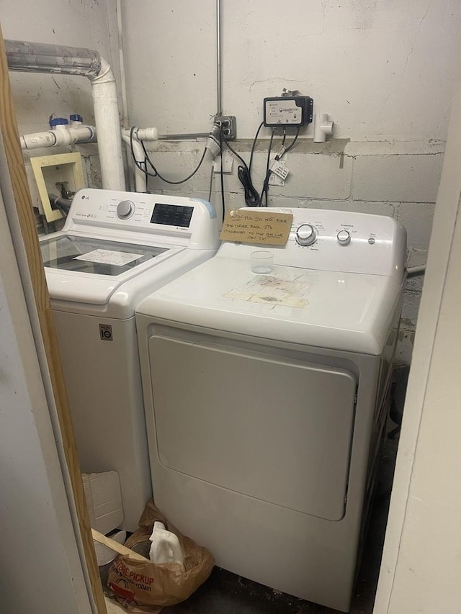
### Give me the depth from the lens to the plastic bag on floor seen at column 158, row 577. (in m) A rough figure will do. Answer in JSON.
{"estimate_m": 1.84}

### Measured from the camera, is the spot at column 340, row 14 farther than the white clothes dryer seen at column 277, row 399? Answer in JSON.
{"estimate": true}

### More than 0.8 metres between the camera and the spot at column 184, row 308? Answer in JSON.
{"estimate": true}

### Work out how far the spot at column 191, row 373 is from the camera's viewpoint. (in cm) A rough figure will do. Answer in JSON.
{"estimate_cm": 176}

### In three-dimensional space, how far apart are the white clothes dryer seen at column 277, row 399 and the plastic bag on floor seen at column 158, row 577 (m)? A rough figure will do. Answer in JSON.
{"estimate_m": 0.68}

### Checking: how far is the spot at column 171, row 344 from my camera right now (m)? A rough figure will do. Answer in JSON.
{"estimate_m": 1.77}

